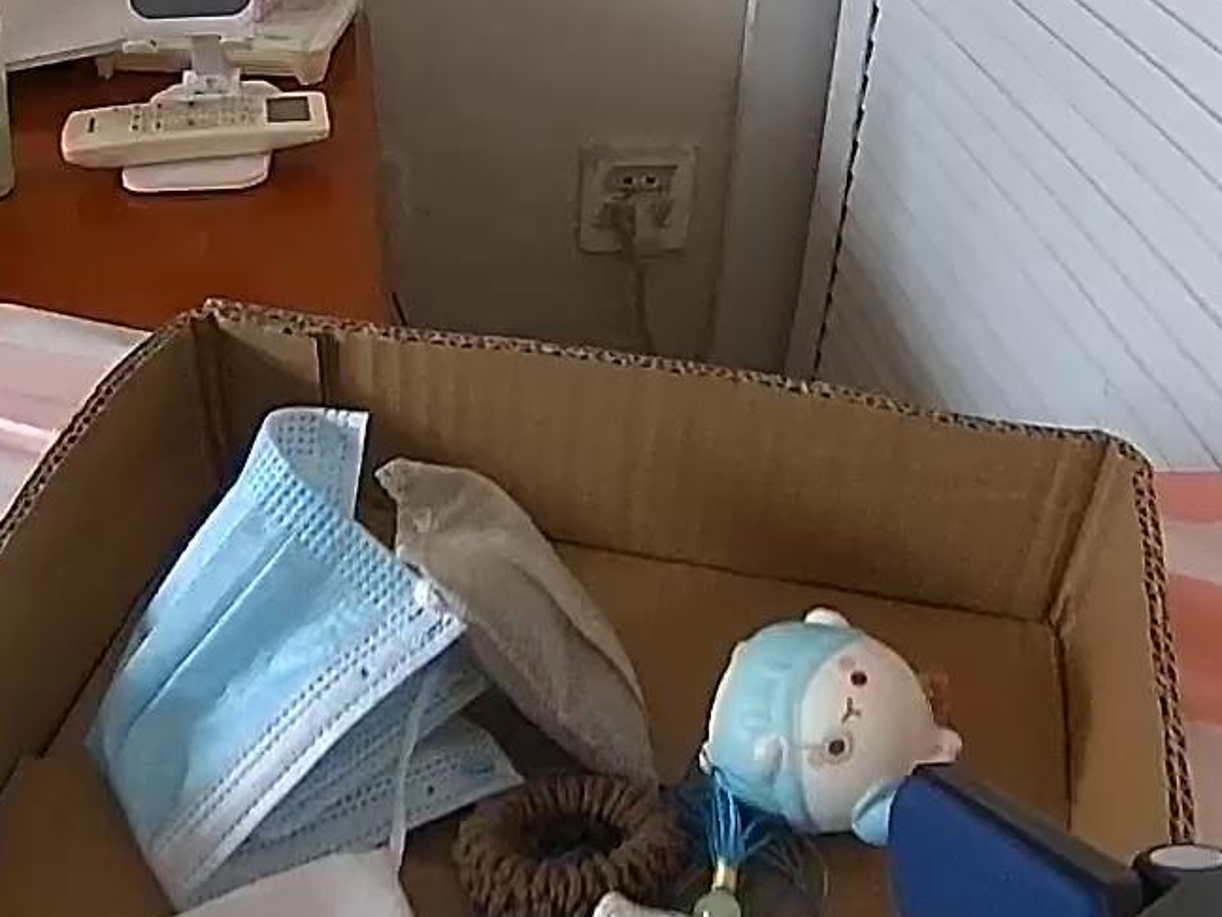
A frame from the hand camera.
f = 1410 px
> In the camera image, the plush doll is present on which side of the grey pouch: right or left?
right
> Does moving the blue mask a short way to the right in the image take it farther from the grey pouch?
no
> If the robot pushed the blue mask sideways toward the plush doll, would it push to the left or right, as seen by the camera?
right
